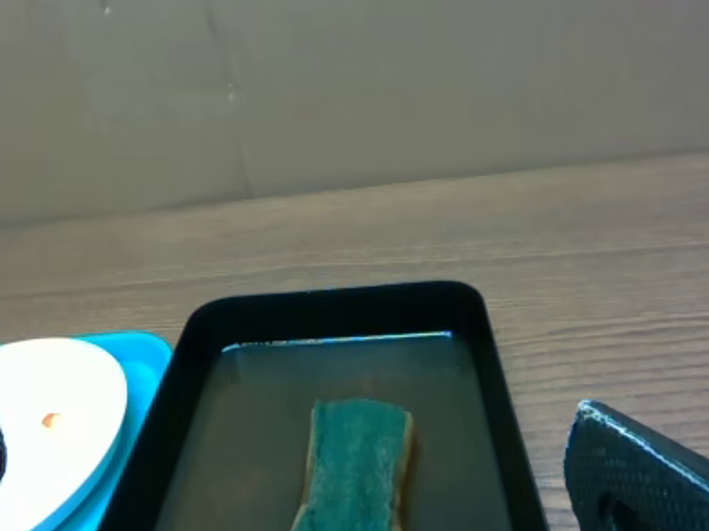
### What is the Euclidean distance from the gripper fingertips to the sponge?
Approx. 214 millimeters

### Lateral offset, tool tip to the white plate at (55,377)?
Left: 157 millimeters

### Tell me the along-axis distance from the gripper's tips to the white plate at (55,377).
Approx. 246 millimeters

